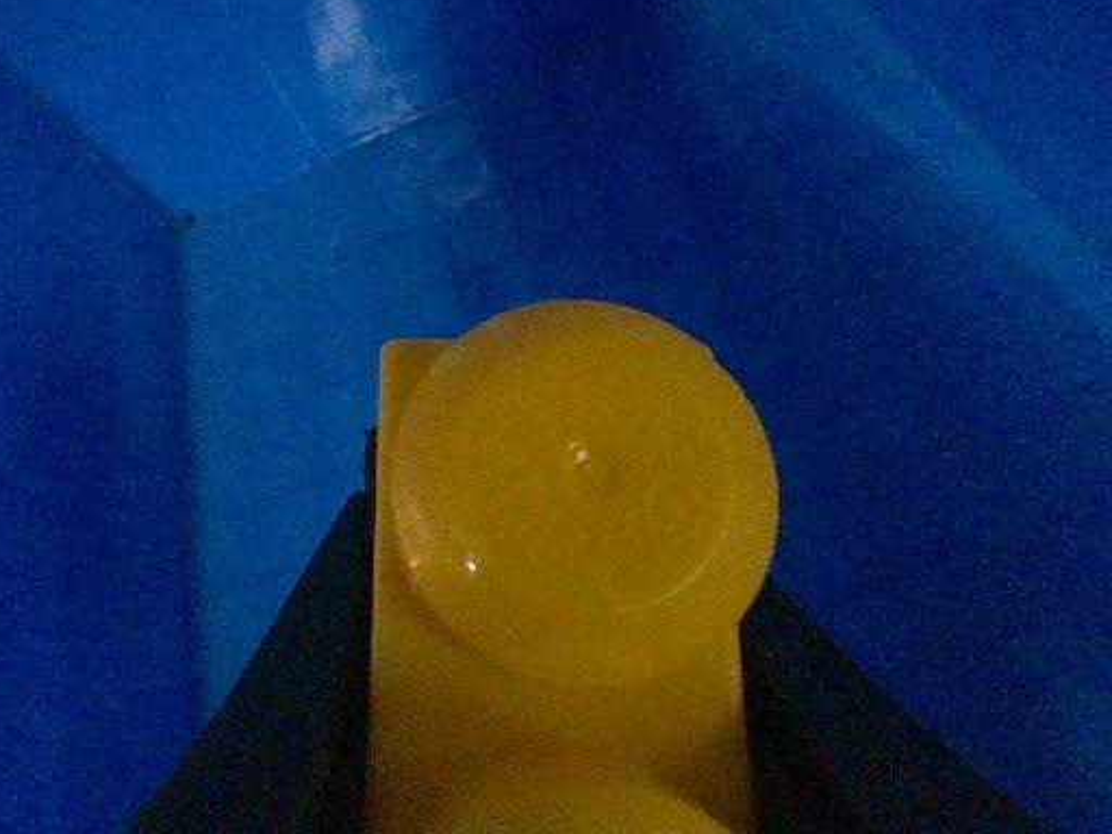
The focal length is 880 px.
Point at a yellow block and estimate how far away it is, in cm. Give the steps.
Position in the image: (561, 552)
Opposite edges: (374, 565), (765, 574)
Apparent size = √((765 − 374)² + (574 − 565)²) = 391 px
Physical size ≈ 3.1 cm
Depth = focal length × physical size ÷ apparent size = 880 × 3.1 ÷ 391 = 7.0 cm
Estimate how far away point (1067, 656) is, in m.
0.22
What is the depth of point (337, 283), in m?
0.37
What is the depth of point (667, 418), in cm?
6.8
